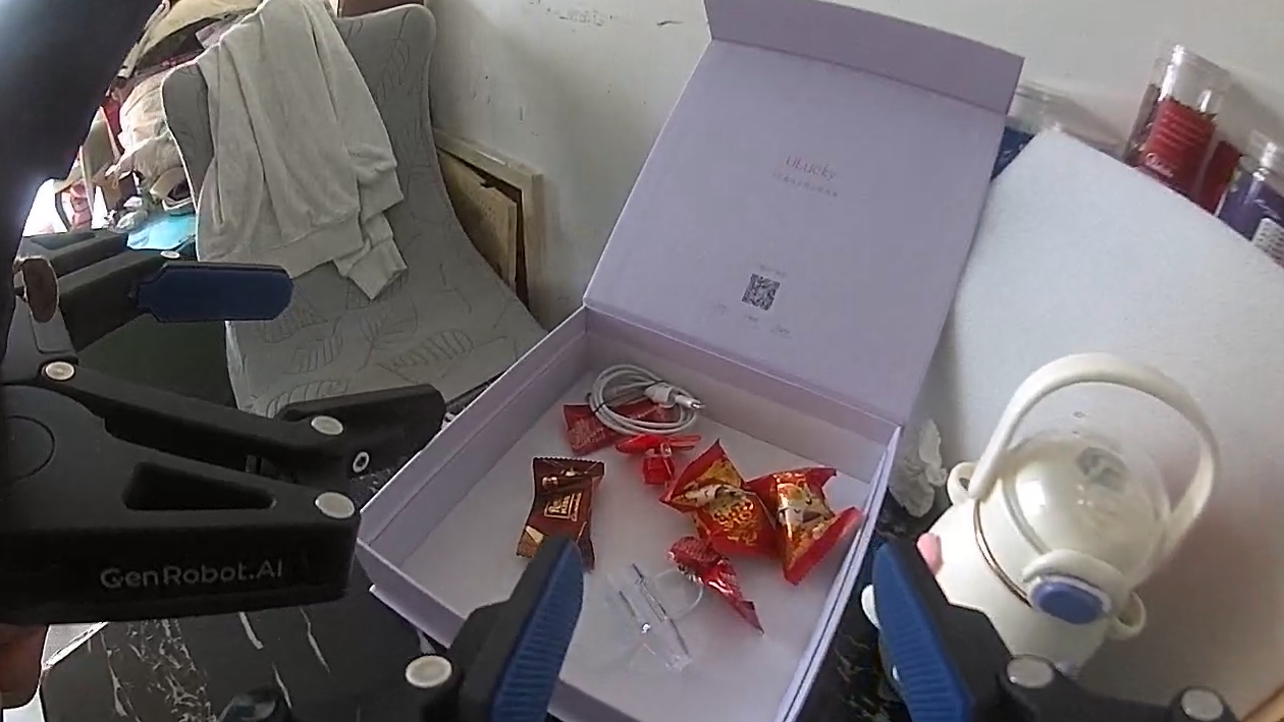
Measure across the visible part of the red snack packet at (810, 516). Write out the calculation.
Physical span ≈ 5.2 cm
Edge pixels: (790, 469), (827, 554)
Span in the image = √((827 − 790)² + (554 − 469)²) = 93 px
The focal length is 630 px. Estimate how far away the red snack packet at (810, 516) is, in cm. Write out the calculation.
Distance = focal length × physical span / span in the image = 630 × 5.2 / 93 = 35.2 cm
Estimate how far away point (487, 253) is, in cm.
102.9
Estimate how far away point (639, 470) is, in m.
0.382
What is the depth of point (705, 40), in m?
0.609
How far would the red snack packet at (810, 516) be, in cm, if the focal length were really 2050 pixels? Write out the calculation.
Distance = focal length × physical span / span in the image = 2050 × 5.2 / 93 = 114.6 cm
